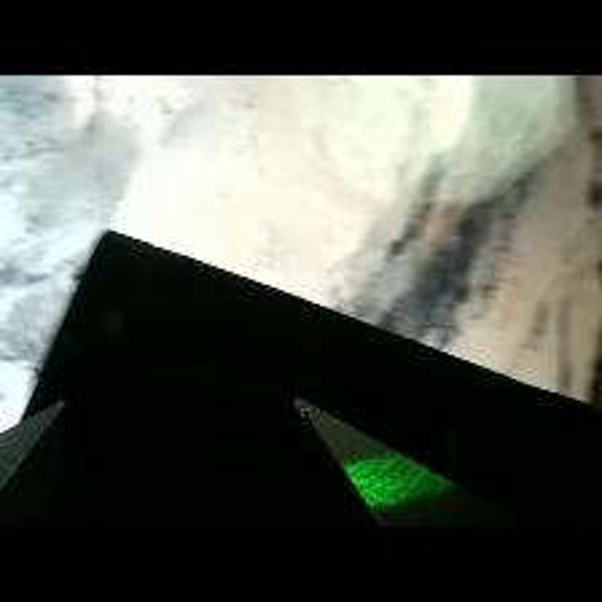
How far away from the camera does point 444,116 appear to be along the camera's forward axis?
0.990 feet

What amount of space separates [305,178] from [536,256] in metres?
0.130

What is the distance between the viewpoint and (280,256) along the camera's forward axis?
27.1cm

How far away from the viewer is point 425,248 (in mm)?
298

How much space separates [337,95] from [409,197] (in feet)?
0.184

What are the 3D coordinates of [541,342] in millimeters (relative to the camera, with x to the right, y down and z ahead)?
(131, 16, 324)

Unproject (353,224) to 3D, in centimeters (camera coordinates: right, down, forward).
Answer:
(3.2, -3.8, 28.4)

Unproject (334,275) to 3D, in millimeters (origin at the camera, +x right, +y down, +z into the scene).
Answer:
(23, -16, 280)

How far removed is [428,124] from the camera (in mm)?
298

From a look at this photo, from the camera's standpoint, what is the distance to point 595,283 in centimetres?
33.8

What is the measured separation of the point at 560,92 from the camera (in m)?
0.328

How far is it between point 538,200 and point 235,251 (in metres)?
0.162

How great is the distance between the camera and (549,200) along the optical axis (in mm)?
326

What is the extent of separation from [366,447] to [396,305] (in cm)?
16.6

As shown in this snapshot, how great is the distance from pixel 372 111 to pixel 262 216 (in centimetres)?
7.2

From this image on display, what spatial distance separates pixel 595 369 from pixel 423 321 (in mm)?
110

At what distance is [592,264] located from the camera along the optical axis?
1.105ft

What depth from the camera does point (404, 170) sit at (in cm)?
29.4
